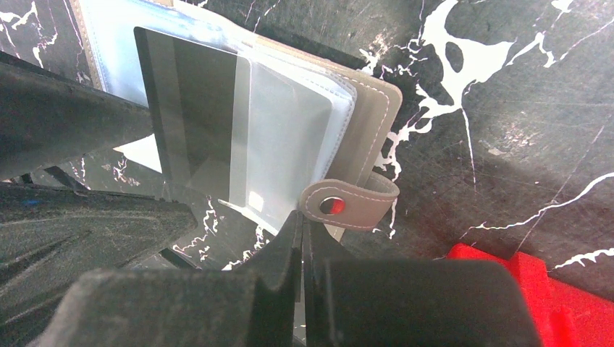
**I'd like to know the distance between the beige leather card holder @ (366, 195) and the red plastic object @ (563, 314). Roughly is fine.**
Just about 8 cm.

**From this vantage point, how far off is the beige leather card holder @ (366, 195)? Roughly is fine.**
Roughly 12 cm from the viewpoint.

